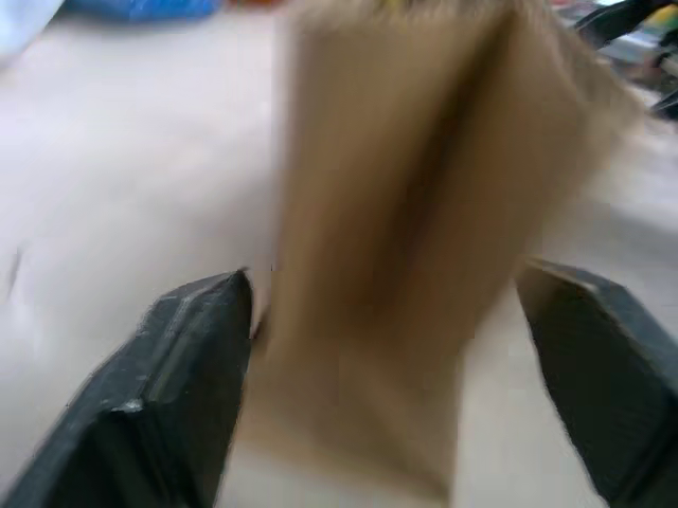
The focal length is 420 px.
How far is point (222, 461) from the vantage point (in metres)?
0.07

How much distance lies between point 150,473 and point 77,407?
0.01 meters

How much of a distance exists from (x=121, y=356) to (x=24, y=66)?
399mm

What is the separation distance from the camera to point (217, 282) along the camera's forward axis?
3.29 inches

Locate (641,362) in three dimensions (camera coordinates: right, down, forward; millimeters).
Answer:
(44, 16, 61)

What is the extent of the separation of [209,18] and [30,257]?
0.43m

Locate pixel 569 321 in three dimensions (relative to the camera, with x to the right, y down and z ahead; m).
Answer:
(0.043, 0.012, 0.078)

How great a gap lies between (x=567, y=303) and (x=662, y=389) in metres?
0.02

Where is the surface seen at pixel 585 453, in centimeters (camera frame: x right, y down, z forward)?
(4.3, 3.5, 7.2)

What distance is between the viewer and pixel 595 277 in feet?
0.26

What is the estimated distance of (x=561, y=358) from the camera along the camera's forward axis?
0.263 feet

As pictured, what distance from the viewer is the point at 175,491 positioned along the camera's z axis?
0.06m

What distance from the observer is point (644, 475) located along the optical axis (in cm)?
6.1

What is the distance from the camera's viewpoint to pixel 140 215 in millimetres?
226

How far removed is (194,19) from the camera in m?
0.50

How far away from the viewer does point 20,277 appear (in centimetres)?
18.2
